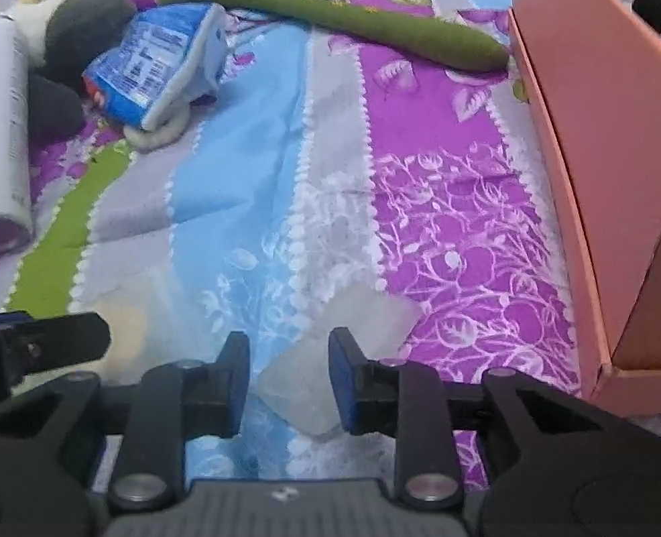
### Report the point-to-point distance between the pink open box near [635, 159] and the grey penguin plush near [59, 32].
Roughly 44.1 cm

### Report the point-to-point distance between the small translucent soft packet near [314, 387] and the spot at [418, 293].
Roughly 5.6 cm

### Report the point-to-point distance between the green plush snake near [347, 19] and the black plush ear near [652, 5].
Roughly 24.5 cm

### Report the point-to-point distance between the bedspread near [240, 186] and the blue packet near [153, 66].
Roughly 15.0 cm

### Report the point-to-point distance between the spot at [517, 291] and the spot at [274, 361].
Roughly 9.8 cm

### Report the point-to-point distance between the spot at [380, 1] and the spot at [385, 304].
Roughly 33.7 cm

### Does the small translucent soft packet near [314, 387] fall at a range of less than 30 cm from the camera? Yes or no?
Yes

